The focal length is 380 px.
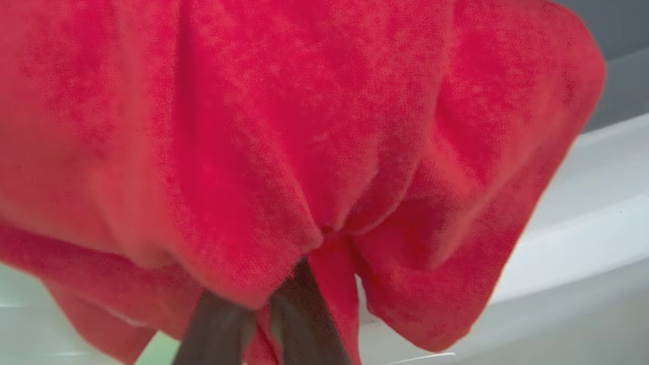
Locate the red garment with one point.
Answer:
[242, 86]

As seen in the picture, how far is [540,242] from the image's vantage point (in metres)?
0.156

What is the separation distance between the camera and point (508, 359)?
46.2 cm

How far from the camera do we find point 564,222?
0.153 metres

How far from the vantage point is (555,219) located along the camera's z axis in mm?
153

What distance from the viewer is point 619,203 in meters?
0.149

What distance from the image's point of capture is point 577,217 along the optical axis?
0.152 m
